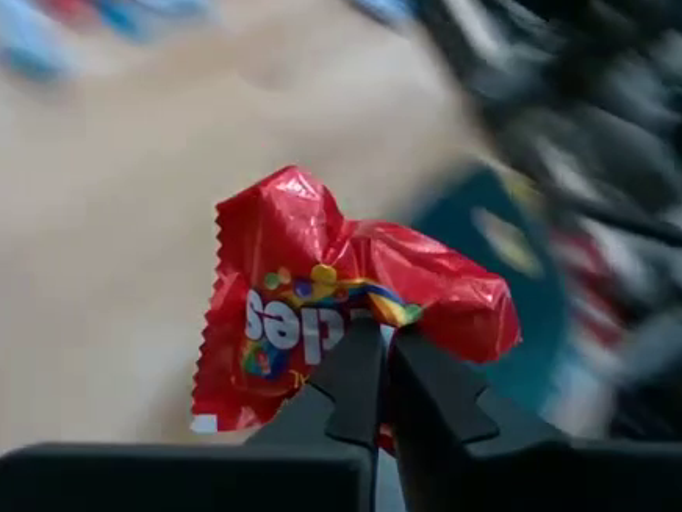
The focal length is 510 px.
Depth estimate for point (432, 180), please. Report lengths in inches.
approximately 22.9 in

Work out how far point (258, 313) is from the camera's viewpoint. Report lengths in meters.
approximately 0.116 m

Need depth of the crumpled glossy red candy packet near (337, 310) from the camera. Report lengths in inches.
approximately 4.3 in

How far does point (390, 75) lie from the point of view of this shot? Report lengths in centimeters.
approximately 59.3 cm

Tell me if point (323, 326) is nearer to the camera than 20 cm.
yep

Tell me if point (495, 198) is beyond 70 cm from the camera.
nope

